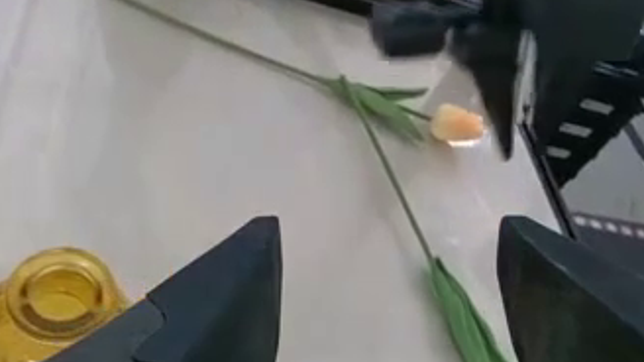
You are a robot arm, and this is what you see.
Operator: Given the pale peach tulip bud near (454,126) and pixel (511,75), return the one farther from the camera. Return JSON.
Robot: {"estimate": "pale peach tulip bud near (454,126)"}
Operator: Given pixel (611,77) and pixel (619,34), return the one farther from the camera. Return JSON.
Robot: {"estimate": "pixel (611,77)"}
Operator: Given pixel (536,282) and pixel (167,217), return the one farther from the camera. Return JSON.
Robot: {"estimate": "pixel (167,217)"}
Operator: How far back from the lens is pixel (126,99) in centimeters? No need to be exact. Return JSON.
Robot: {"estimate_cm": 46}
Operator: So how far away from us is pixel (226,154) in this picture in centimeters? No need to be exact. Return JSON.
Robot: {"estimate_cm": 46}
